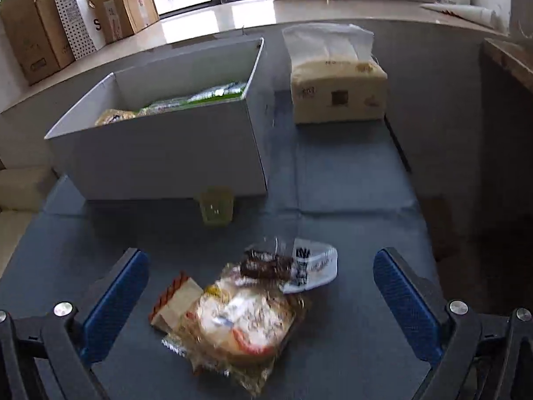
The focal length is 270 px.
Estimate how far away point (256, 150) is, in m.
0.26
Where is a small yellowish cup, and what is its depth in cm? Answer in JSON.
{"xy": [215, 205], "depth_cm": 27.6}
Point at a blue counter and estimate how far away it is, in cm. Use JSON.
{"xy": [352, 186], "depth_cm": 28.8}
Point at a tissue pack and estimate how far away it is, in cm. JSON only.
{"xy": [339, 89], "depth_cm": 34.3}
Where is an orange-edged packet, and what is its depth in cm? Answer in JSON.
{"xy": [172, 302], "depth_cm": 20.8}
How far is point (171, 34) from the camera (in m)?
0.53
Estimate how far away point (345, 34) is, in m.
0.32
